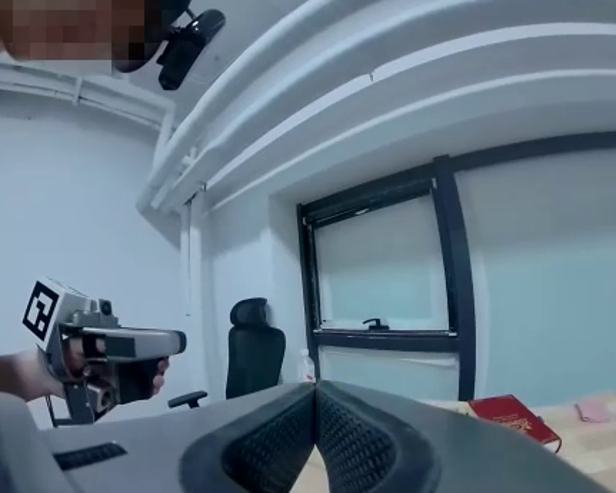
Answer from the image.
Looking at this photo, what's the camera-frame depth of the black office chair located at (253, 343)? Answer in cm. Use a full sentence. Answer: In this image, the depth of the black office chair located at (253, 343) is roughly 114.7 cm.
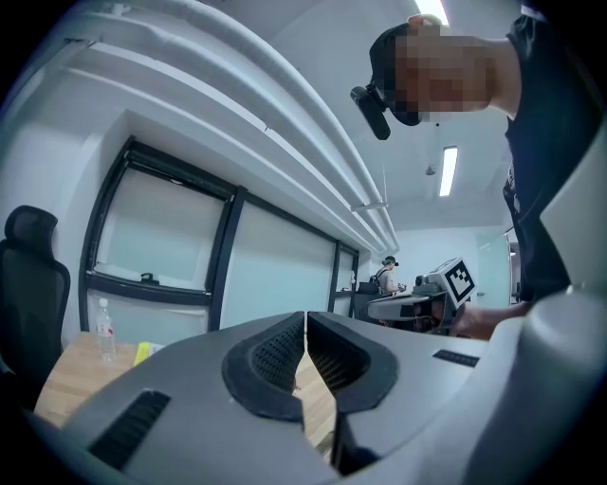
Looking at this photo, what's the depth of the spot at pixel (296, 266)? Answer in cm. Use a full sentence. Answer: In this image, the depth of the spot at pixel (296, 266) is roughly 169.7 cm.
